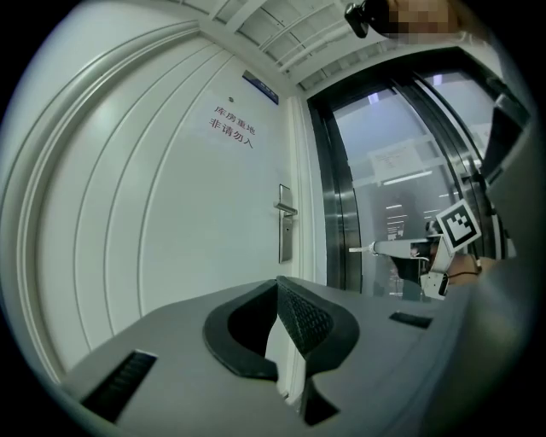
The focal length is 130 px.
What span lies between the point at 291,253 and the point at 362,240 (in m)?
0.520

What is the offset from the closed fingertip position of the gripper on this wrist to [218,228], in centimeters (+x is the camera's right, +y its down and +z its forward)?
(-16.6, -1.9, 23.3)

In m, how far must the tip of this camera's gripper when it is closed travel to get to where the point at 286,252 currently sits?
0.417

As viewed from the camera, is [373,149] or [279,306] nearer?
[279,306]

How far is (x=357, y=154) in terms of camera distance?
81.4 centimetres

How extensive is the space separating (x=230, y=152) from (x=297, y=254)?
48.2 cm

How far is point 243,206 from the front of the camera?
415 mm

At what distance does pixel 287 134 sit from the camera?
696 millimetres

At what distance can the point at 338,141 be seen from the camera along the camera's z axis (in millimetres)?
930

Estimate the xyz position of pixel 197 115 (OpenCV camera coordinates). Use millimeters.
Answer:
(-257, -334, 322)

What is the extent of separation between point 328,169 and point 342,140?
35.6 cm

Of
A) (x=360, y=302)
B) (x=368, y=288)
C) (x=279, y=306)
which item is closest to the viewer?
(x=360, y=302)

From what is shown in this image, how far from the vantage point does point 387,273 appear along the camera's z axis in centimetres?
56.8

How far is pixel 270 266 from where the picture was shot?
0.455 metres

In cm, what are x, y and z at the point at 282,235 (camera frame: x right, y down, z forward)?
(3.1, 7.8, 51.7)

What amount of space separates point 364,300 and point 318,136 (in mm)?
1189

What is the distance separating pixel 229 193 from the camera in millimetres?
384

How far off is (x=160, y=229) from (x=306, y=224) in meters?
0.543

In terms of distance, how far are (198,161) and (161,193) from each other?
0.136 m

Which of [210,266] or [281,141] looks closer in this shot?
[210,266]

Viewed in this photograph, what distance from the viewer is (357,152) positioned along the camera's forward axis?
31.94 inches

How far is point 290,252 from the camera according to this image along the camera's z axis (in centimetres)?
53.3

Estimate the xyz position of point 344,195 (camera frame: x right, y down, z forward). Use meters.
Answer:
(0.489, -0.149, 0.839)

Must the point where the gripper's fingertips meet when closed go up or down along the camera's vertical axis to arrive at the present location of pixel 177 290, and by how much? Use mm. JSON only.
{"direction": "down", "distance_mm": 124}

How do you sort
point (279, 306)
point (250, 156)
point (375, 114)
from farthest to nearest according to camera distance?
1. point (375, 114)
2. point (250, 156)
3. point (279, 306)

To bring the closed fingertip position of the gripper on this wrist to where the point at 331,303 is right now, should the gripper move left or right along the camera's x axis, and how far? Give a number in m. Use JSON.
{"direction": "right", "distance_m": 0.026}

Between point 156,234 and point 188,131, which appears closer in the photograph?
point 156,234
